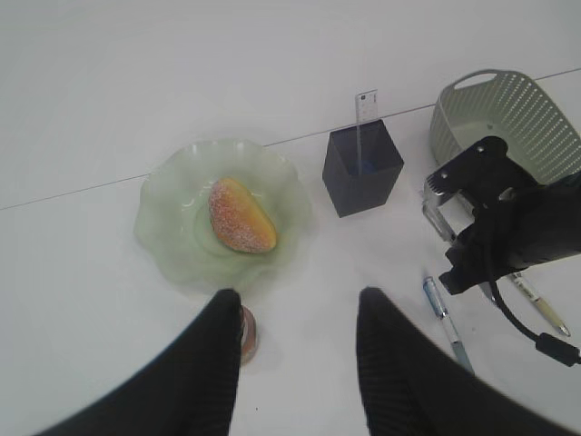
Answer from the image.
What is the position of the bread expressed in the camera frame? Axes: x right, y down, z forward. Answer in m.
(-0.062, 0.027, 0.548)
